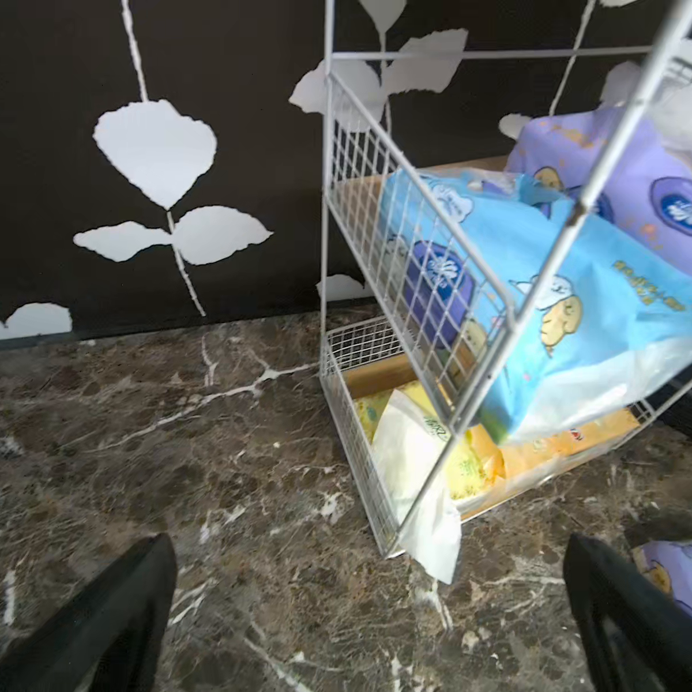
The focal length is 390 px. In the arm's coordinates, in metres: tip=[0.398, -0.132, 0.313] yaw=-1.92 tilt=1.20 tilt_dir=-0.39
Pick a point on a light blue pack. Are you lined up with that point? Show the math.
Light blue pack: at (626, 320)
Where the gripper would land if lowered vertically: (332, 658)
Error right in the picture ≈ 0.095 m
Error up in the picture ≈ 0.076 m
Picture right, in the arm's axes = (cos(yaw), sin(yaw)) = (cos(-1.92), sin(-1.92)) = (-0.342, -0.940)
Picture up, in the arm's axes = (-sin(yaw), cos(yaw)) = (0.940, -0.342)
Move = error right · picture right + error up · picture up = 0.095 · (-0.342, -0.940) + 0.076 · (0.940, -0.342) = (0.039, -0.115) m
Goal = tip + move = (0.398, -0.132) + (0.039, -0.115) = (0.437, -0.247) m
Length of the move = √(0.039² + (-0.115)²) = 0.121 m
Lined up (within 0.02 m)? 0.121 ≥ 0.02, so no
